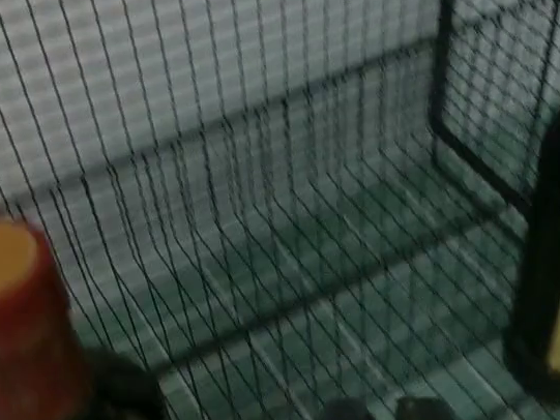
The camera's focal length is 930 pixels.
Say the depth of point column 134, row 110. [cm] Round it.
48 cm
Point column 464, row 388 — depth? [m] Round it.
0.50 m
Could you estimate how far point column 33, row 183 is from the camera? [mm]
477 mm
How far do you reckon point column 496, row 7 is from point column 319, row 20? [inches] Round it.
5 in
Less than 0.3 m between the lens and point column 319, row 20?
nope
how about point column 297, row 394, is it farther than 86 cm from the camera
nope
